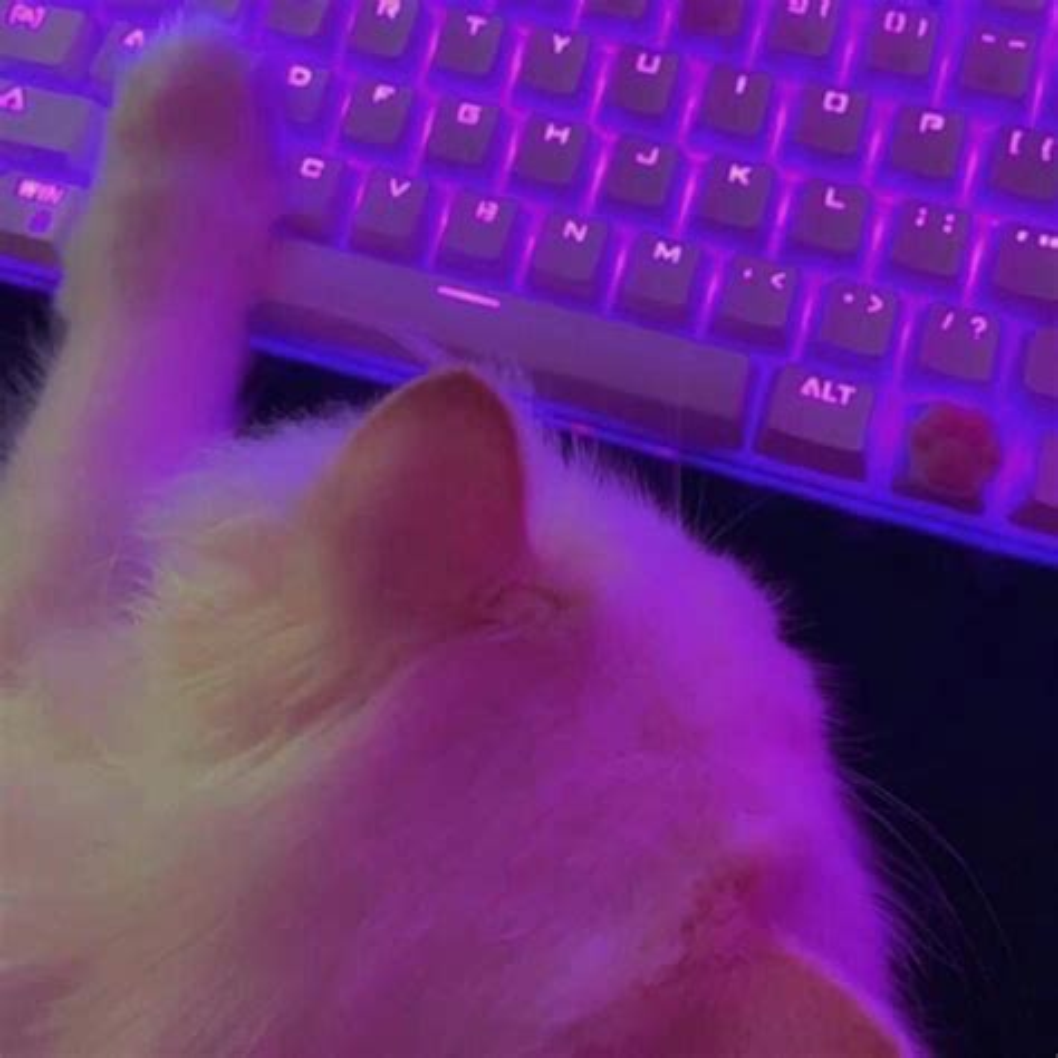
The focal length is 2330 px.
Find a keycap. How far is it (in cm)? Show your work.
Location: (525, 338)
Edge pixels: (271, 271), (744, 405)
Size in pixels = √((744 - 271)² + (405 - 271)²) = 492 px
Real size ≈ 9.7 cm
Depth = focal length × real size / size in pixels = 2330 × 9.7 / 492 = 45.9 cm
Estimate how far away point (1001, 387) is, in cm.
45.3
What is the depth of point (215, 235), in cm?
48.4
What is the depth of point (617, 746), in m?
0.35
